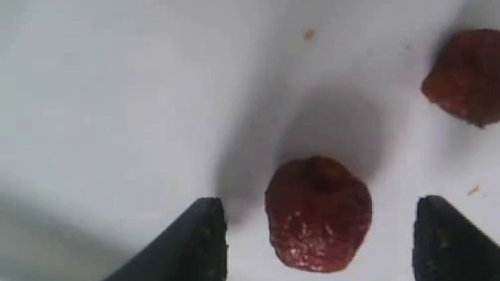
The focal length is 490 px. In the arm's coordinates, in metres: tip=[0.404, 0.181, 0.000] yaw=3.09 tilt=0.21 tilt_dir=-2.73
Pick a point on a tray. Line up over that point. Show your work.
Tray: pixel (149, 27)
Spot straight below the gripper: (323, 234)
Gap right in the picture ≈ -0.040 m
Gap up in the picture ≈ 0.049 m
Picture right, in the arm's axes = (cos(yaw), sin(yaw)) = (cos(3.09), sin(3.09)) = (-0.999, 0.052)
Picture up, in the arm's axes = (-sin(yaw), cos(yaw)) = (-0.052, -0.999)
Move = gap right * picture right + gap up * picture up = -0.040 * (-0.999, 0.052) + 0.049 * (-0.052, -0.999) = (0.037, -0.051) m
Target = tip + move = (0.404, 0.181) + (0.037, -0.051) = (0.441, 0.130) m
Distance to move = sqrt(0.037^2 + (-0.051)^2) = 0.063 m
Lined up before moving (within 0.02 m)? 0.063 >= 0.02, so no
